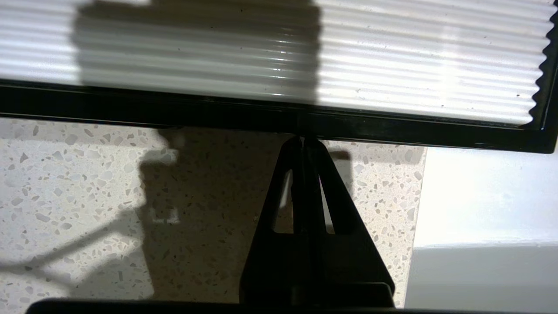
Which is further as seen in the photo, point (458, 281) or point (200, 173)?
point (458, 281)

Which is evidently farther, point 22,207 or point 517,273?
point 517,273

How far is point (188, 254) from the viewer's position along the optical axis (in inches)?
6.40

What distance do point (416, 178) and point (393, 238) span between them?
0.131ft

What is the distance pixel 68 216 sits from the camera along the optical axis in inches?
5.97

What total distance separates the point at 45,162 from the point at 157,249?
7.3cm

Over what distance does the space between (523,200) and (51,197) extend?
0.45 meters

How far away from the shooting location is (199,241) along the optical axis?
0.532 ft

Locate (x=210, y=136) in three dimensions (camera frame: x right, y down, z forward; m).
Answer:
(-0.037, -0.013, 0.153)

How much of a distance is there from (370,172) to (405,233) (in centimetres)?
4.7

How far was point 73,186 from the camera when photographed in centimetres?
15.0

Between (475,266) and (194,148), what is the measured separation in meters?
0.31

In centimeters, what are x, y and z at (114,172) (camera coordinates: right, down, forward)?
(-8.8, 0.7, 15.1)

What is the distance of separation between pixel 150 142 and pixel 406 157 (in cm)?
14.5

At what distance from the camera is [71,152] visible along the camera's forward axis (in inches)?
5.78

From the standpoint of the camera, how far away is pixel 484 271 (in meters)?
0.28

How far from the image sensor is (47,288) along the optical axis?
0.513ft

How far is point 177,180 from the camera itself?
15.5cm

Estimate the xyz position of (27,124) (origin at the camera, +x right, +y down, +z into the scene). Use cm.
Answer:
(-12.8, -1.8, 14.3)

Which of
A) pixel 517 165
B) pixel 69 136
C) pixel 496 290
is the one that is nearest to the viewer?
pixel 69 136

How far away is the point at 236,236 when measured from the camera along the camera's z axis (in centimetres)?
16.4

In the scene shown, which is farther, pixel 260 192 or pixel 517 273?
pixel 517 273

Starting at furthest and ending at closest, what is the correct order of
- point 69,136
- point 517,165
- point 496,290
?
point 517,165 → point 496,290 → point 69,136
